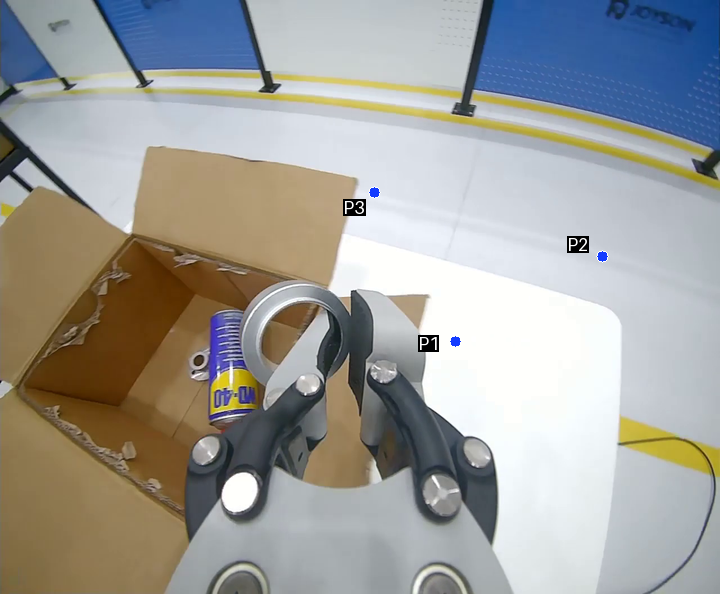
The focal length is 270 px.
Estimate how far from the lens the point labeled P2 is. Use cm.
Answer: It's roughly 116.8 centimetres from the lens.
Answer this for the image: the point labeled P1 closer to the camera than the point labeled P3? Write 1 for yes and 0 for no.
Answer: 1
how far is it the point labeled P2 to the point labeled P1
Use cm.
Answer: Estimated: 122.2 centimetres.
